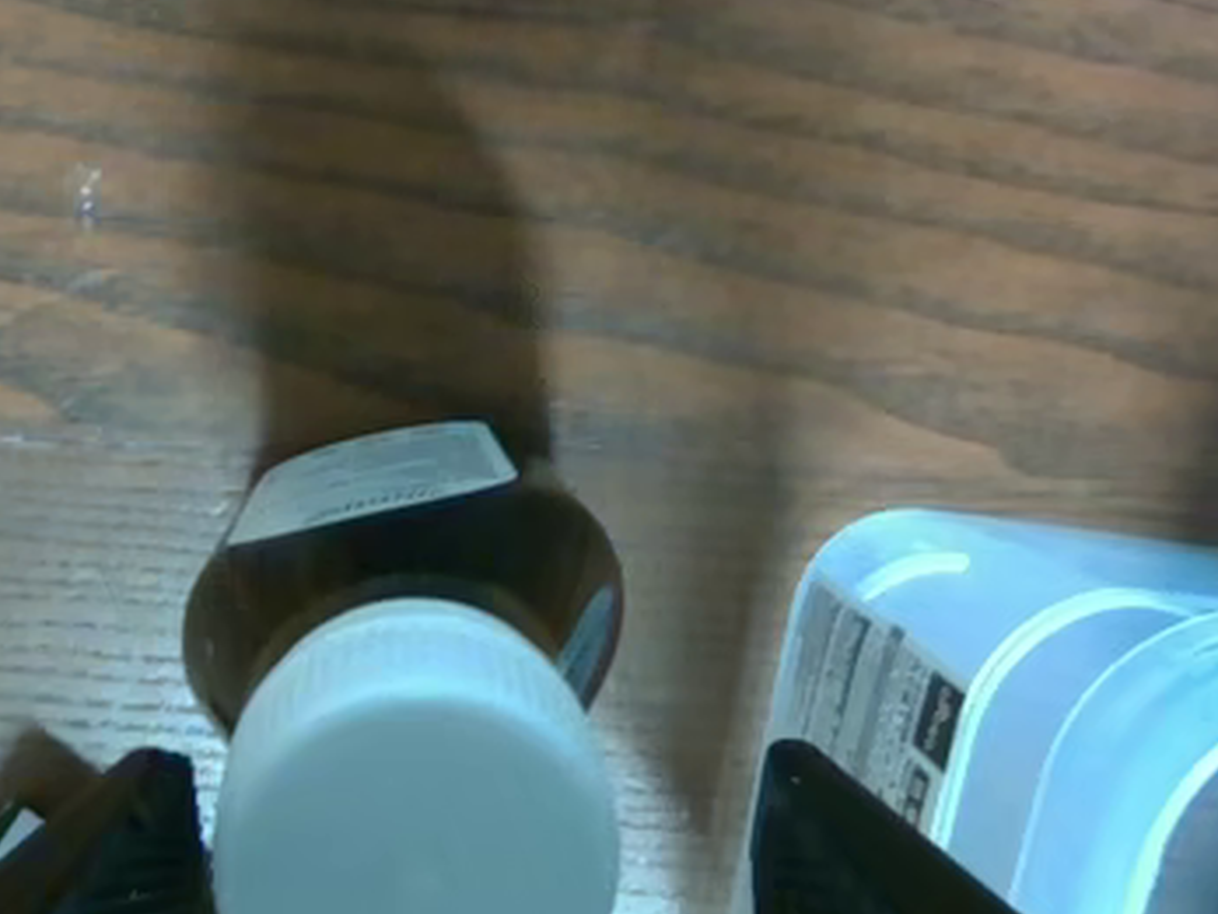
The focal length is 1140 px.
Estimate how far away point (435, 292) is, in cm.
18.6
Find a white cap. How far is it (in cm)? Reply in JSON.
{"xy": [418, 800], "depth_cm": 7.8}
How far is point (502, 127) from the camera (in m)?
0.184
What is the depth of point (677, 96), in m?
0.185
